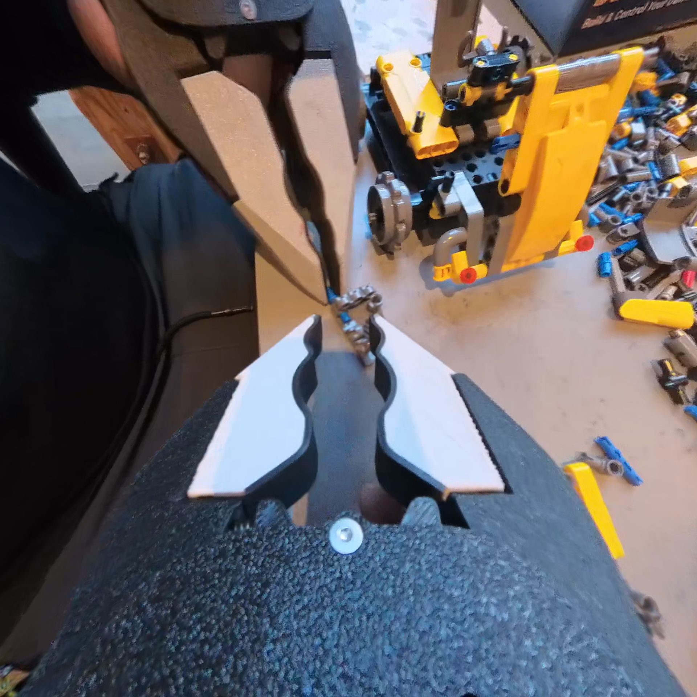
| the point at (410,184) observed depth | 0.16 m |
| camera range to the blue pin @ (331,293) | 0.16 m |
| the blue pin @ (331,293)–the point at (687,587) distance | 0.21 m |
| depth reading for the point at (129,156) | 0.88 m |
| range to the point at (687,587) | 0.13 m |
